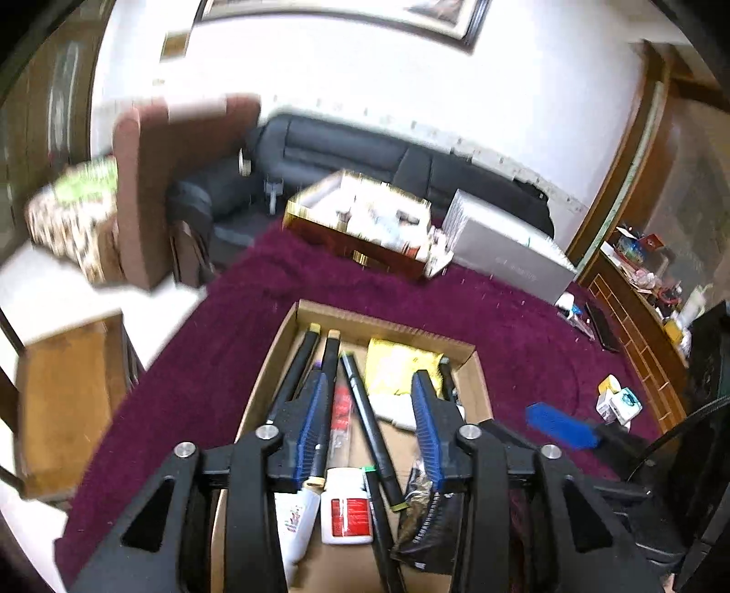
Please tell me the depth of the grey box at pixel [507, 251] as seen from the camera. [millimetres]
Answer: 486 millimetres.
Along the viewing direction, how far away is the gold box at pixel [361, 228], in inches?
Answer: 17.2 inches.
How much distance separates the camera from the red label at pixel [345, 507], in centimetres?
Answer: 14.6 centimetres.
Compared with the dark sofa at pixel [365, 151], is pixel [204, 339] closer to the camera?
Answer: Yep.
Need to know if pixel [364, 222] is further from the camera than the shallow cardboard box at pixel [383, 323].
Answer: Yep.
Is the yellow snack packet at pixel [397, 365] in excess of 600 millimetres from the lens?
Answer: Nope.
